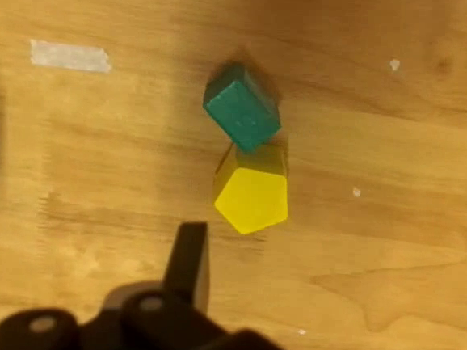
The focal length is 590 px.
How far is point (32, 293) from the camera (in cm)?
37.0
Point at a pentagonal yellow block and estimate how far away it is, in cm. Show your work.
Position in the image: (251, 204)
Edges: (249, 154), (251, 232)
Span in pixels = √((251 − 249)² + (232 − 154)²) = 78 px
Actual span ≈ 4.0 cm
Depth = focal length × actual span ÷ span in pixels = 590 × 4.0 ÷ 78 = 30.3 cm
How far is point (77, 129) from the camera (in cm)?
32.6
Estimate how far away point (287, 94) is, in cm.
32.1
